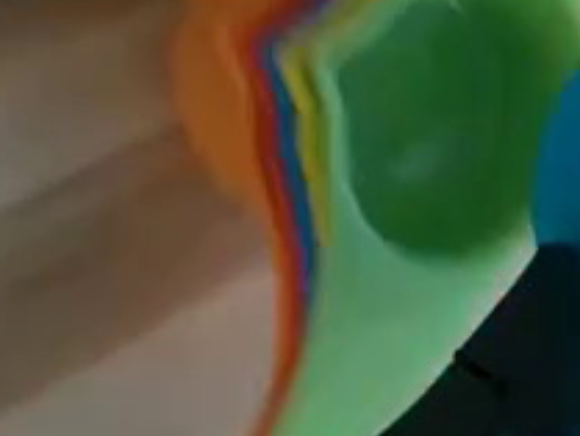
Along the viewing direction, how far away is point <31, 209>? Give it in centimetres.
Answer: 20.9 centimetres from the camera.
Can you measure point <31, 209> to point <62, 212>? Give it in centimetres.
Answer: My estimate is 0.6 centimetres.
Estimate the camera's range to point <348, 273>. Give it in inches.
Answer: It's about 6.7 inches away.
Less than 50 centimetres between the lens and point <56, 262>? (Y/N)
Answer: Y.
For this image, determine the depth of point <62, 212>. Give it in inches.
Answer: Around 8.3 inches.
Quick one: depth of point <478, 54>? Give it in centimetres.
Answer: 18.6 centimetres, roughly.
